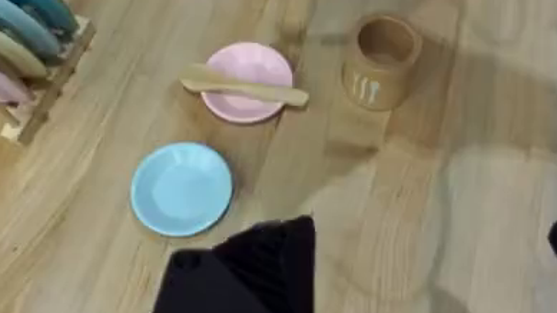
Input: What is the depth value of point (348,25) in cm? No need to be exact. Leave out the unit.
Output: 49
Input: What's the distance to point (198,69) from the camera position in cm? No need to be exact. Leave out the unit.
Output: 45
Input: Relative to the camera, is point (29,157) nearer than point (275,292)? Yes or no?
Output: No
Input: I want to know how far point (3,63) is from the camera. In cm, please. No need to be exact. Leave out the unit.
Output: 40
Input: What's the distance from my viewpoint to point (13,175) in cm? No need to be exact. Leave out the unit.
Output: 44
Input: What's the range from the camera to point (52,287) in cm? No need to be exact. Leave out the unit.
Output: 40
